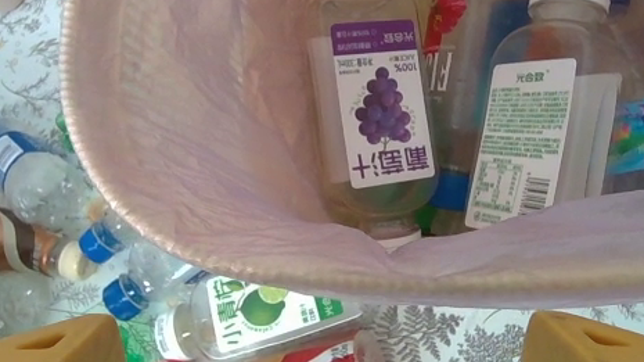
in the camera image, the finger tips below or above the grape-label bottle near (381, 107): below
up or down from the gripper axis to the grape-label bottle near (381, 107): down
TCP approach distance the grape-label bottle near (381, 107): 21.9 centimeters
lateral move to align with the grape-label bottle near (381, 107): right by 3.4 centimeters
